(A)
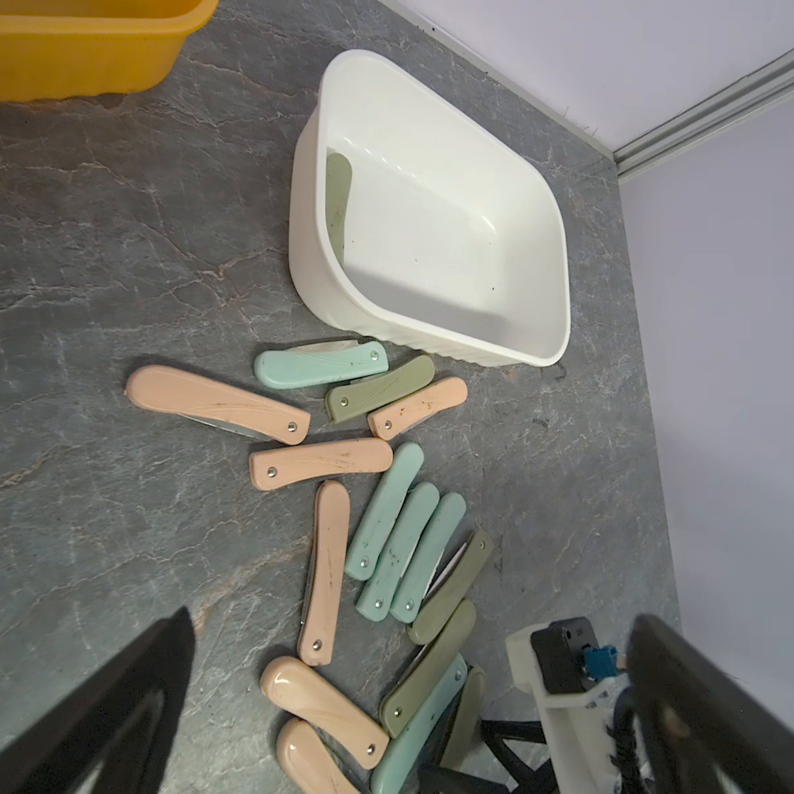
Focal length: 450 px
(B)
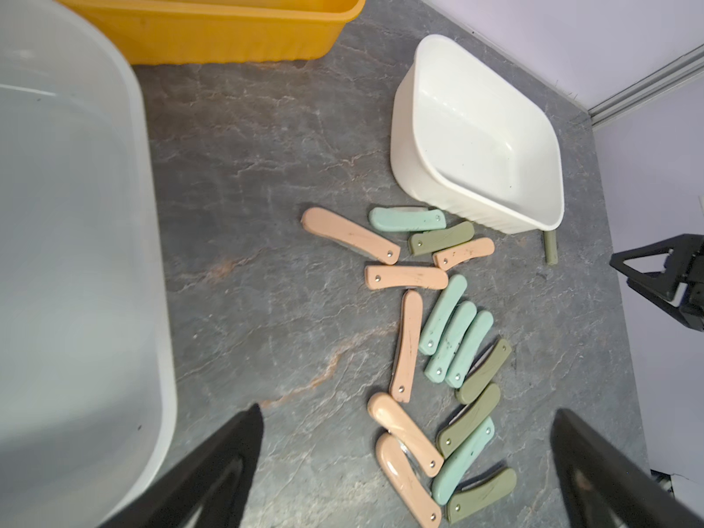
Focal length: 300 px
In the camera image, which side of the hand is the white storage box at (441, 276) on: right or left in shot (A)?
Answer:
Right.
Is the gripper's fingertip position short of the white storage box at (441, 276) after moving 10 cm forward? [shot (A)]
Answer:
Yes.
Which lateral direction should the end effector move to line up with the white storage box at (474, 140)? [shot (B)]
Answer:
Right.
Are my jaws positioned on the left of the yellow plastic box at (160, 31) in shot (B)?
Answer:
No.
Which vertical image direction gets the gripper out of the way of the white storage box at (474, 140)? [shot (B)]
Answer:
Down.
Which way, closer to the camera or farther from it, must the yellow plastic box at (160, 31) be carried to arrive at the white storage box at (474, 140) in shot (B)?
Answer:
Farther.
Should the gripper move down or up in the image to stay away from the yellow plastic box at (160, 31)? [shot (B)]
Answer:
Down.
